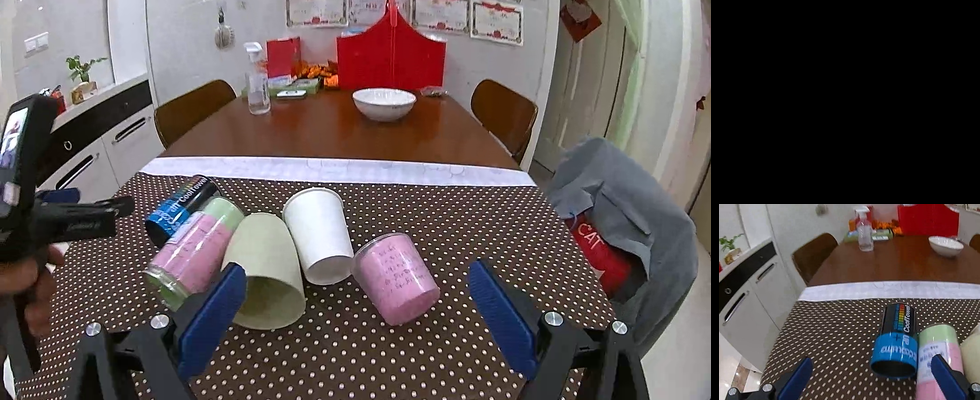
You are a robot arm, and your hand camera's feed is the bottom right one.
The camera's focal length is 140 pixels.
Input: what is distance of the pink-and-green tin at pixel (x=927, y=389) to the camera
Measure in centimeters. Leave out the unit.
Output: 14.0
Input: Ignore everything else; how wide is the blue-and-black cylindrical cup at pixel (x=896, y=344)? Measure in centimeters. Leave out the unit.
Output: 5.9
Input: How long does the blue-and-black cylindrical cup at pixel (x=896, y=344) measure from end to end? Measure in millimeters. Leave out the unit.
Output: 121
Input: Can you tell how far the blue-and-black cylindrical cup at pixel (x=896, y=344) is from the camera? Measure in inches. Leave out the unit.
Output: 7.2
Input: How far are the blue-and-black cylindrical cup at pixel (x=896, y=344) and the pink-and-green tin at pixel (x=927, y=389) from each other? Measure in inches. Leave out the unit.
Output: 2.8
